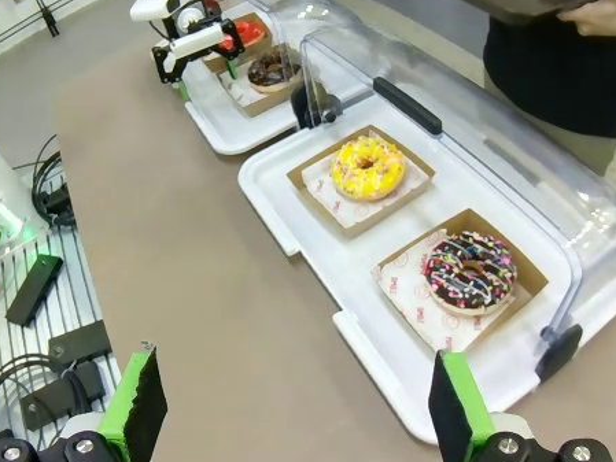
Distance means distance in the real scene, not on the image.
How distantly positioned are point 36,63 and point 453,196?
11.857 feet

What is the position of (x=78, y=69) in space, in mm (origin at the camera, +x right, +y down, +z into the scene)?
(-1507, -1075, 2926)

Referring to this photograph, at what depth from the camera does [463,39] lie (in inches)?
90.11

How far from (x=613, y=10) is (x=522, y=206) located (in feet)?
1.133

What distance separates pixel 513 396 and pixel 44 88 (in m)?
3.327

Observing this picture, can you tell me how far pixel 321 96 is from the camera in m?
0.662

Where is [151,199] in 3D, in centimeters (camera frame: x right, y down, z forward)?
(-23.0, -4.6, 70.8)

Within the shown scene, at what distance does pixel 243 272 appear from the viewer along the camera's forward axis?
59.7 cm

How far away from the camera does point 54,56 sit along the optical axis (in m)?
3.176

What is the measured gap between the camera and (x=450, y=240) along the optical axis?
1.701 feet

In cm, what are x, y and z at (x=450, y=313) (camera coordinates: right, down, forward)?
(14.6, 8.4, 49.0)

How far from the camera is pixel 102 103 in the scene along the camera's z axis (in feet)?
3.019

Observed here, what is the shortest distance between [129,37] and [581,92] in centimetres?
304.7

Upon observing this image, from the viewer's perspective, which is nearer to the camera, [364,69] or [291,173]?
[364,69]

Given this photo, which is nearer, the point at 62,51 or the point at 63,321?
the point at 63,321

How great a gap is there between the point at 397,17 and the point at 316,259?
7.729ft

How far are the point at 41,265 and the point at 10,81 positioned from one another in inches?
121.88

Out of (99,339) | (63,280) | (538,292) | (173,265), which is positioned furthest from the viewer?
(63,280)

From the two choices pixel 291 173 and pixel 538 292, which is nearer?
pixel 538 292

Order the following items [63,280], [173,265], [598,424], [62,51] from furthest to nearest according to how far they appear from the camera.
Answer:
[62,51] → [63,280] → [173,265] → [598,424]

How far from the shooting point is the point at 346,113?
0.708 m

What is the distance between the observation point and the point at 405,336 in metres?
0.496

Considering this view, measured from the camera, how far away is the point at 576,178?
0.361 meters
